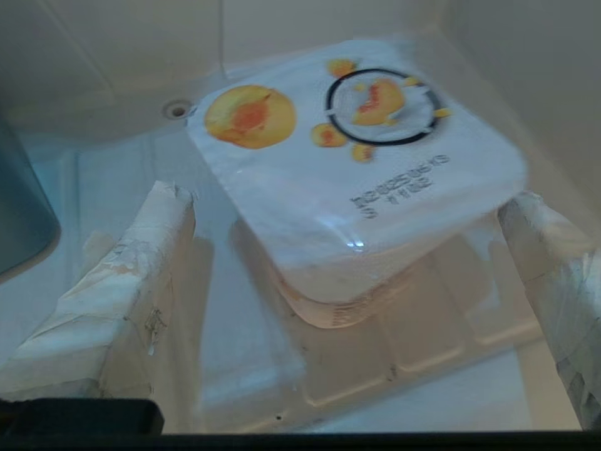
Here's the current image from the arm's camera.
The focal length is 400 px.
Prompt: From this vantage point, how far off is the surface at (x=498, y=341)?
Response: That's 0.124 m.

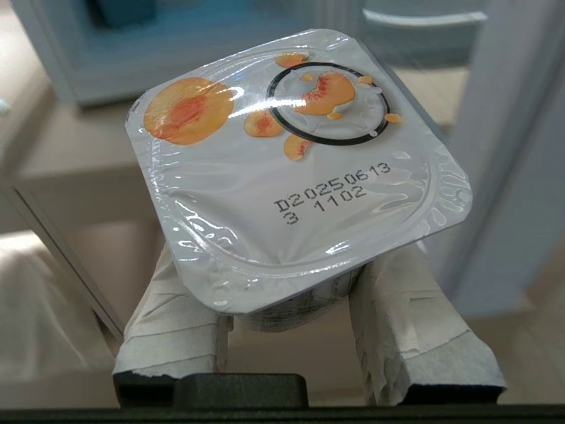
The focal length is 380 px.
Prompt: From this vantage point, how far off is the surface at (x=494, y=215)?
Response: That's 0.190 m.

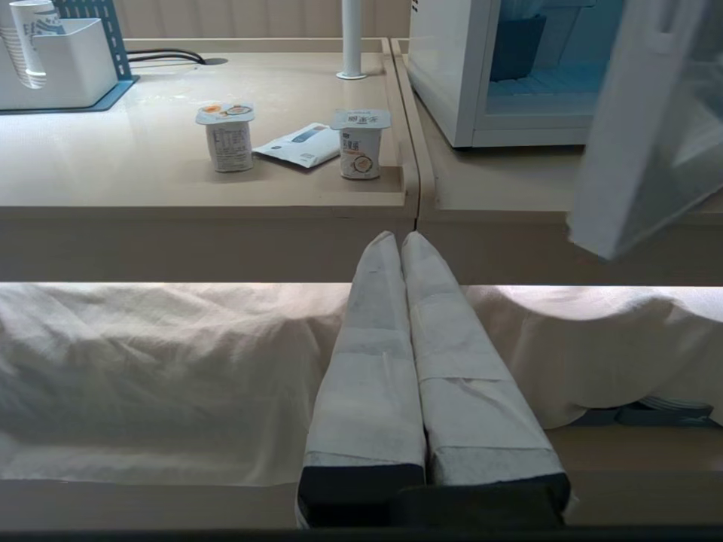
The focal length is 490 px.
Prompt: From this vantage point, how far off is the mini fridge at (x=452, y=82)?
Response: That's 0.572 m.

